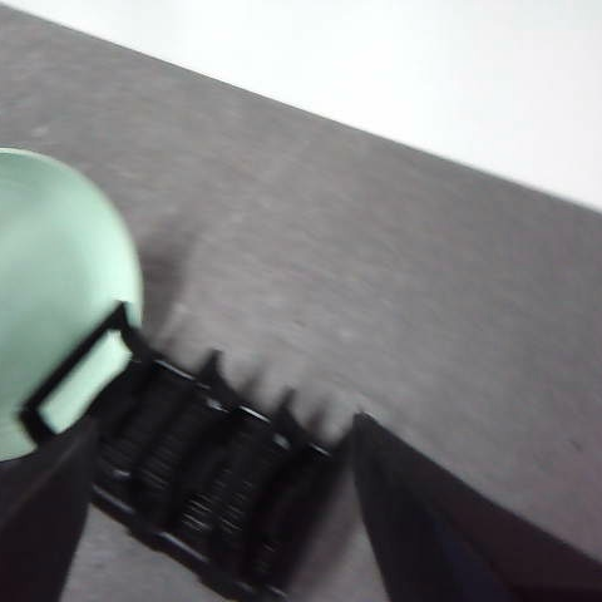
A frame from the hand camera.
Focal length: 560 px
The distance separating the black rack located at [193, 457] from the fingertips is 0.27 meters.
